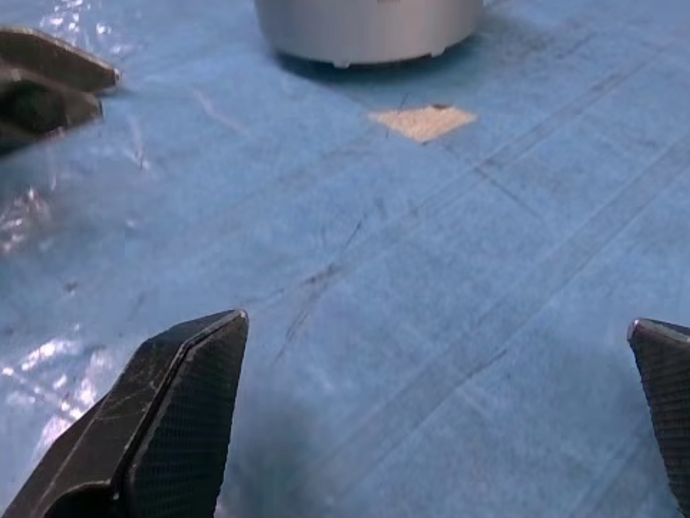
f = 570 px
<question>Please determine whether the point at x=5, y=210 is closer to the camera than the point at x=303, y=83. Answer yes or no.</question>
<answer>Yes</answer>
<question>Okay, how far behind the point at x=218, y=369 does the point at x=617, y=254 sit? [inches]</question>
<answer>About 2.0 inches</answer>
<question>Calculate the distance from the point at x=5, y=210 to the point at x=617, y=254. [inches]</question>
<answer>About 6.8 inches</answer>
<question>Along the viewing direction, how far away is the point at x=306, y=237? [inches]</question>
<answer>About 6.0 inches</answer>
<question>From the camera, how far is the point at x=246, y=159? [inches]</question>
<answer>About 7.2 inches</answer>
